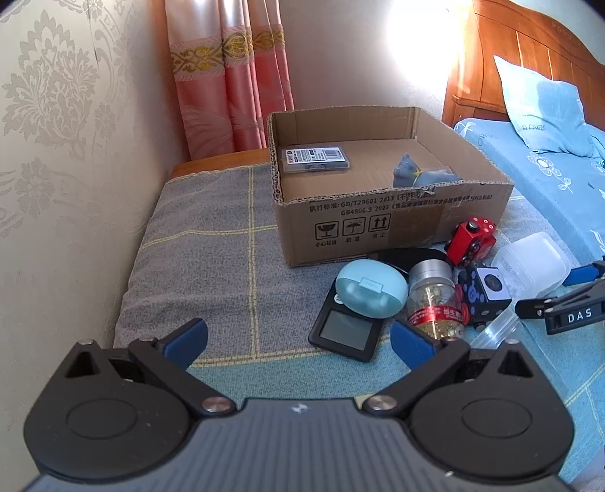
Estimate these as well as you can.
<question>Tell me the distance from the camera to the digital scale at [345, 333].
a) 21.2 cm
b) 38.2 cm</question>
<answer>a)</answer>
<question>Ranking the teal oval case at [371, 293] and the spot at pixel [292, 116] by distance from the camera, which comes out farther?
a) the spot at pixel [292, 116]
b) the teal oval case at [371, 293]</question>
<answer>a)</answer>
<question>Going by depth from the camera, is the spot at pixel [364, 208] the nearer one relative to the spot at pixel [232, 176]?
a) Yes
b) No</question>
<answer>a)</answer>
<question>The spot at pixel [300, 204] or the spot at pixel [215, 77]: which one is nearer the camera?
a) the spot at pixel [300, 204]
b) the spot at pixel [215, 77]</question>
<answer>a)</answer>
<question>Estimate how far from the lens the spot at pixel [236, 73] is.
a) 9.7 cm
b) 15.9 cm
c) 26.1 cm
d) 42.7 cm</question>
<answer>d)</answer>
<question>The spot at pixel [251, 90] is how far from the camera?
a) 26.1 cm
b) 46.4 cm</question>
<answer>b)</answer>
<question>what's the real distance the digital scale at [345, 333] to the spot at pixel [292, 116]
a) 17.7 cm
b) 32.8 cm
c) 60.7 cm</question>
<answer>b)</answer>
